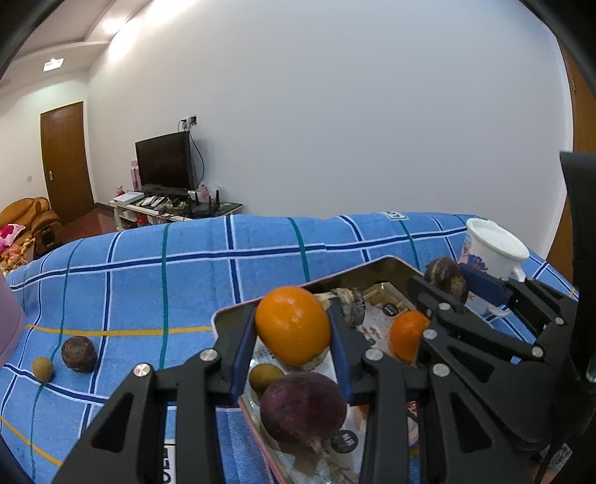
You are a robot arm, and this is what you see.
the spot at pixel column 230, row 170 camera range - 144 cm
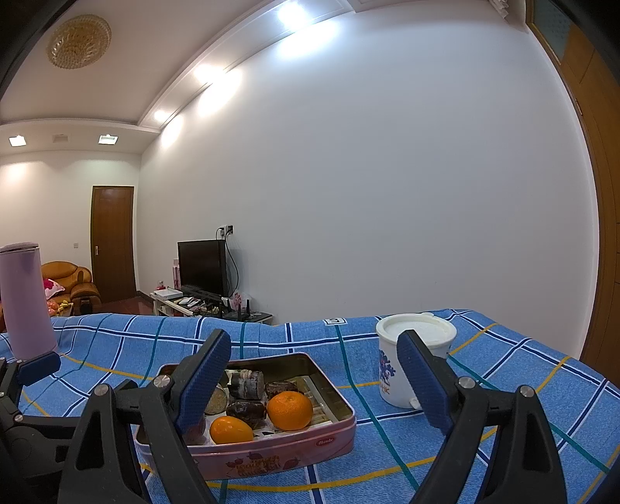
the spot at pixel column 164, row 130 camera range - 274 cm
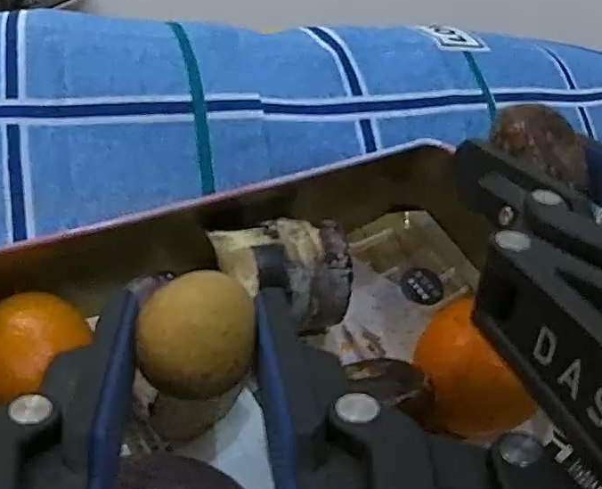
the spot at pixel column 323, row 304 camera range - 18 cm
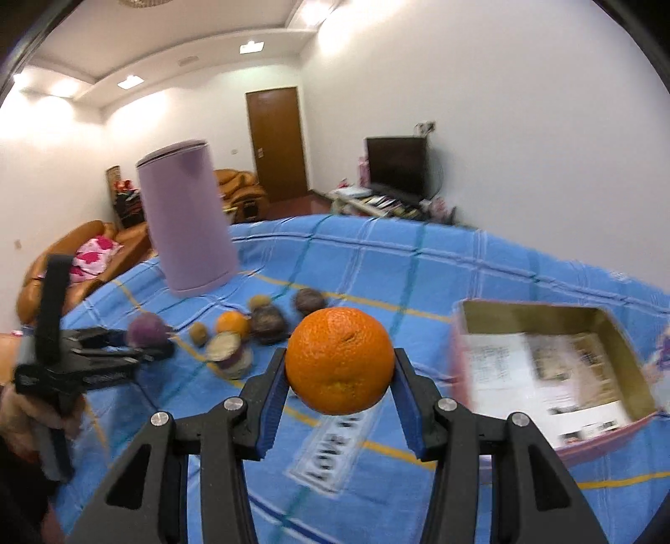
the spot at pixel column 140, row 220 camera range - 283 cm
